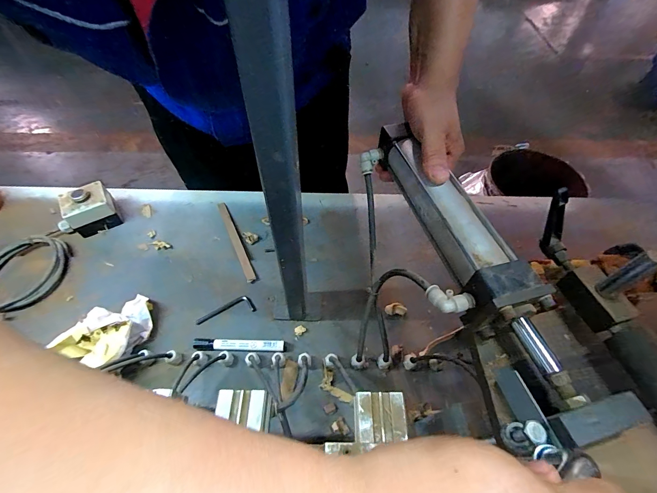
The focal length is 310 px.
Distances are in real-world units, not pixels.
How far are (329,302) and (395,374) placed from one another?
0.510 feet

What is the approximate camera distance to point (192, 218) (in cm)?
65.8

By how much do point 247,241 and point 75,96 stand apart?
1555 millimetres

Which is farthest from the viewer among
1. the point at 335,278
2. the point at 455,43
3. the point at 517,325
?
the point at 335,278

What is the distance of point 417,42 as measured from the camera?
1.144 feet

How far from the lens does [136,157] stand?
152.5 cm

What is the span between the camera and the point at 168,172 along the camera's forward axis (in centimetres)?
156.5

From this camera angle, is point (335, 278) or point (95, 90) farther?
point (95, 90)

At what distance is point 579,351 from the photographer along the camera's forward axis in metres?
0.28

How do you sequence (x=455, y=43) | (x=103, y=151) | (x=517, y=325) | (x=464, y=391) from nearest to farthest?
(x=517, y=325) < (x=455, y=43) < (x=464, y=391) < (x=103, y=151)

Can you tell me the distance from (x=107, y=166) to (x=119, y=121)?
257mm

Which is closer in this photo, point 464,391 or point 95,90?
point 464,391

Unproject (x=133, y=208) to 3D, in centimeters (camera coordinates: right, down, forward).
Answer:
(-41.3, -8.0, 66.4)

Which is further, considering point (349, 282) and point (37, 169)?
point (37, 169)

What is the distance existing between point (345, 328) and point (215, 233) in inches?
12.58

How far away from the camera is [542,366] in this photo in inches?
9.54

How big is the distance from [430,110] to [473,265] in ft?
0.57

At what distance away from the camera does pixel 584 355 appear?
274 millimetres

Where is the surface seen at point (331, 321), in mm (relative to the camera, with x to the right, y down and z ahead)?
(4, 125, 520)

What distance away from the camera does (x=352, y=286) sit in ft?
1.90

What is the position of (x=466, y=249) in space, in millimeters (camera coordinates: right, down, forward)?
(125, 3, 284)

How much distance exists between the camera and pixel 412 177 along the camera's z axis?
34.5cm

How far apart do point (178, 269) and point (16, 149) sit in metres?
1.71
